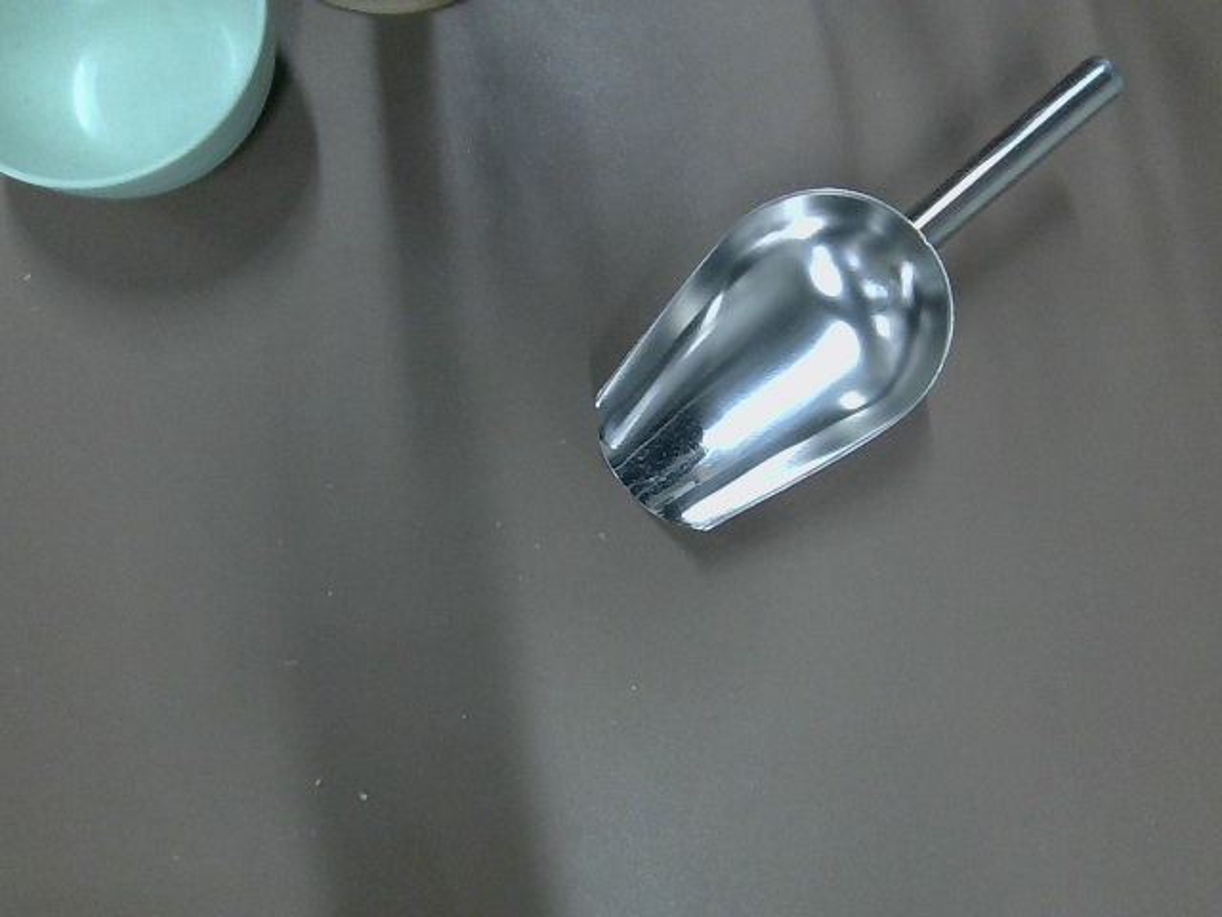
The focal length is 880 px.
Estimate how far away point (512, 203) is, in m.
0.374
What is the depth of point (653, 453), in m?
0.352
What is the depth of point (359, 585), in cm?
36.2
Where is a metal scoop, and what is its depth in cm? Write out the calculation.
Location: (804, 339)
Opposite edges: (640, 501), (1041, 100)
Size in pixels = √((1041 − 640)² + (501 − 100)²) = 567 px
Physical size ≈ 21.5 cm
Distance = focal length × physical size / size in pixels = 880 × 21.5 / 567 = 33.4 cm
